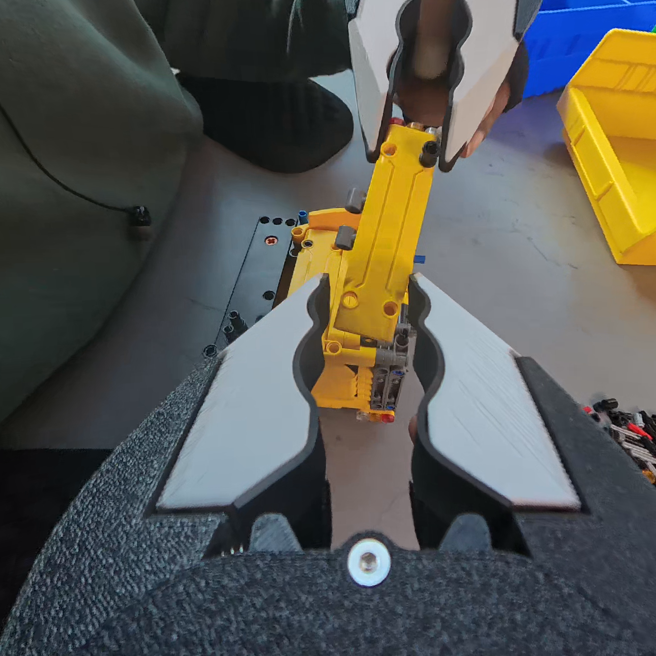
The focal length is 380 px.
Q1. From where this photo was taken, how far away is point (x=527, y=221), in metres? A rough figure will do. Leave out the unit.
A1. 0.35

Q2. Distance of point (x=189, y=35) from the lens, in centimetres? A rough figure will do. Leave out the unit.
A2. 34

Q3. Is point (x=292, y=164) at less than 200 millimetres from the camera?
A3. no

